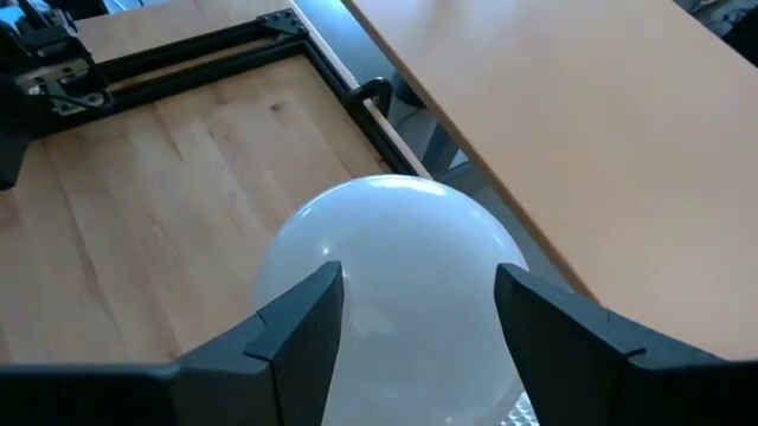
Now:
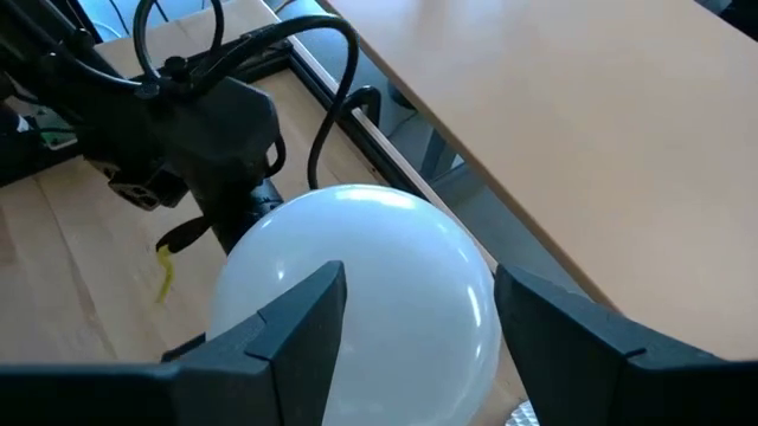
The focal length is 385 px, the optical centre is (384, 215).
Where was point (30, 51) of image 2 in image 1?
moved
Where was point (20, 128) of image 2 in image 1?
[31, 91]
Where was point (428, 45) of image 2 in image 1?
[439, 43]
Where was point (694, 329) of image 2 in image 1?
[678, 334]
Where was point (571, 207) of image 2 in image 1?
[569, 210]
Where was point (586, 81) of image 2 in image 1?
[590, 90]
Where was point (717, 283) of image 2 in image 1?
[701, 292]
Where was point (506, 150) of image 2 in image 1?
[509, 151]
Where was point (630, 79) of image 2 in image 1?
[632, 92]
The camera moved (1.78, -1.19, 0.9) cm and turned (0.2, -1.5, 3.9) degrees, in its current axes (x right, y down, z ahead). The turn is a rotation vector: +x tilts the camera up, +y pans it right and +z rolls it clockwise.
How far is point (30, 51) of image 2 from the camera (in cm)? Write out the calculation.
Same point in image 1: it moved, so can't triangulate
Depth ≈ 21.7 cm
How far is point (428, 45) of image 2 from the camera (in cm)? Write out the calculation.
Same point in image 1: (439, 43)
Lens distortion: small
Corrected for the turn = (439, 43) rotated by (-0.2, 1.5, -3.9) degrees = (437, 40)
Parallax in x = 437 - 428 = 9 px, too small to triangulate
Depth ≈ 62.7 cm
